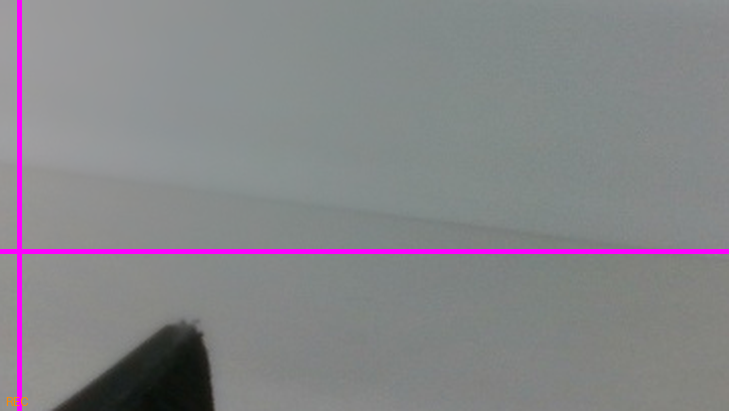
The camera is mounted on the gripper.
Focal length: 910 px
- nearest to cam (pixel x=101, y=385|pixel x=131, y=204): pixel x=101, y=385
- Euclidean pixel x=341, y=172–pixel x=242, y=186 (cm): 8.0
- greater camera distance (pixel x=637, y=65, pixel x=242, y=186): pixel x=242, y=186
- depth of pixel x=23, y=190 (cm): 70.4
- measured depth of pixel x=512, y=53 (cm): 57.6
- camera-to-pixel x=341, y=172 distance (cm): 65.6
